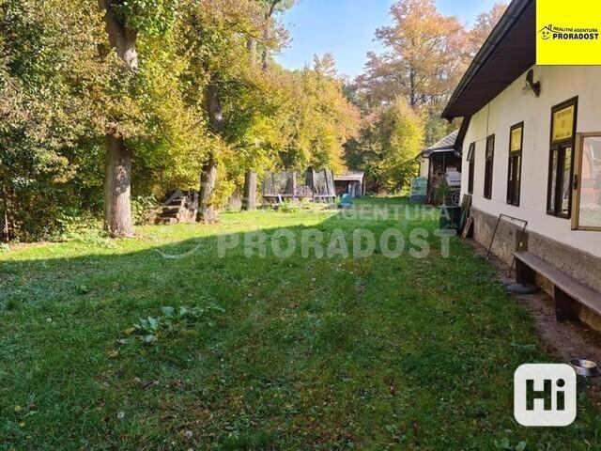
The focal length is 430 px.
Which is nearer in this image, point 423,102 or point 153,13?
point 153,13

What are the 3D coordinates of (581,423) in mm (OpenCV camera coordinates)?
(1738, 1222, 2631)

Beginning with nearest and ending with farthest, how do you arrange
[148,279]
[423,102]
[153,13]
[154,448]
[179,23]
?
[154,448] → [148,279] → [153,13] → [179,23] → [423,102]

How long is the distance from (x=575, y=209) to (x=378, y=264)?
3.68m

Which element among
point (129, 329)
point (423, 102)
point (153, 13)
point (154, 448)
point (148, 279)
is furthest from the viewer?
point (423, 102)

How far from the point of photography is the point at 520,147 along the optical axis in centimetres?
694

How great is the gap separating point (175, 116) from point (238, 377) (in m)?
7.50

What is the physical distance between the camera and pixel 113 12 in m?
8.73

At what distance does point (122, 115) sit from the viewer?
8445 millimetres

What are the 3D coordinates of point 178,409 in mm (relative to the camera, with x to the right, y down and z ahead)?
(-815, 1230, 2852)

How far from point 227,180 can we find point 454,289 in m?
11.0

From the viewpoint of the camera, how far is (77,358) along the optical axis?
3479 millimetres

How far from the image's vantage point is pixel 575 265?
456 cm

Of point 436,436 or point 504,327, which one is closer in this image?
point 436,436

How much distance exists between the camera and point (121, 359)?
11.5 ft

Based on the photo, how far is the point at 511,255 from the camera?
282 inches

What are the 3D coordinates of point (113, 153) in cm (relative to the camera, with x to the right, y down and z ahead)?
(-408, -156, 927)

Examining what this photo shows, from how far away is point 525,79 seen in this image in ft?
21.7

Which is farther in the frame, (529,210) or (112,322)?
(529,210)

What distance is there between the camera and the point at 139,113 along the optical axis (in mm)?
8555

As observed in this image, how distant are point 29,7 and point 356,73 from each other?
34093 mm

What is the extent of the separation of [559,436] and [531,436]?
0.54 ft

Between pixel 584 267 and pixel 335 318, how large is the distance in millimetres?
2584
